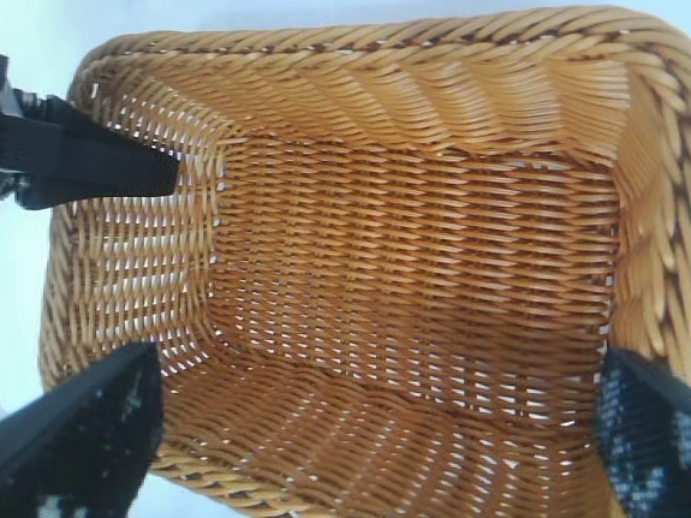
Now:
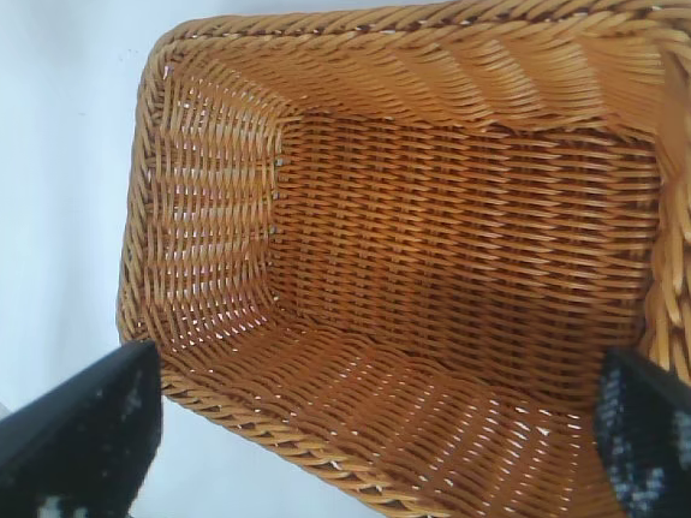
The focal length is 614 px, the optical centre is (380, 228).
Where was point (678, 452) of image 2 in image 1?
on the gripper
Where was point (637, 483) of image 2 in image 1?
on the gripper
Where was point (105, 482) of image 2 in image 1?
on the gripper
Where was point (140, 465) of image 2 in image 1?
on the gripper
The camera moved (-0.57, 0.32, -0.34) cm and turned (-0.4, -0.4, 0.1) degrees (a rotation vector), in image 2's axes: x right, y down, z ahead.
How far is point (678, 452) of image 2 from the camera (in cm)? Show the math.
Match in image 1: it moves with the camera, so can't triangulate
Depth by eye ≈ 9.4 cm
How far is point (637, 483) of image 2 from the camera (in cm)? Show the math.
Match in image 1: it moves with the camera, so can't triangulate
Depth by eye ≈ 10.6 cm
